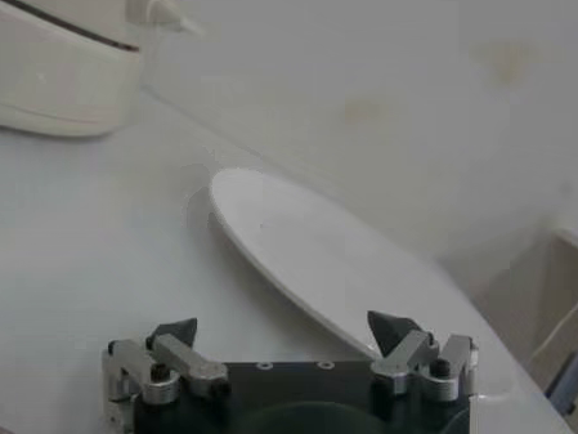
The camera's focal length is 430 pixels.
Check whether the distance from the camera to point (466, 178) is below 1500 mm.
Yep
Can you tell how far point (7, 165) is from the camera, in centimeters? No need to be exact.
27 cm
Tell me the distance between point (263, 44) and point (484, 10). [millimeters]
337 mm
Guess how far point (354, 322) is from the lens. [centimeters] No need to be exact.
33 cm
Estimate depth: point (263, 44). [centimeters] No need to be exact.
66 cm
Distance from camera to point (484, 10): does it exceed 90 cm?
Nope
